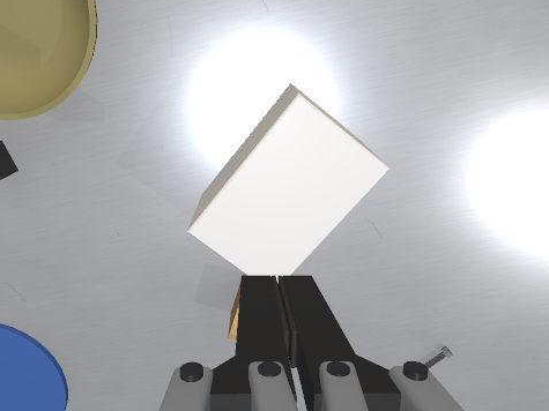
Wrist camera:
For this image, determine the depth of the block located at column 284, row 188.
The camera is 201 mm from the block located at column 284, row 188.
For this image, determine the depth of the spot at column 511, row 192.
The camera is 266 mm from the spot at column 511, row 192.
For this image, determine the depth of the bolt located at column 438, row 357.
The camera is 297 mm from the bolt located at column 438, row 357.
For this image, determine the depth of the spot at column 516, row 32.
The camera is 238 mm from the spot at column 516, row 32.
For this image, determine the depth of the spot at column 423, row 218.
The camera is 270 mm from the spot at column 423, row 218.
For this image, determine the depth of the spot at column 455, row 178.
The camera is 263 mm from the spot at column 455, row 178.
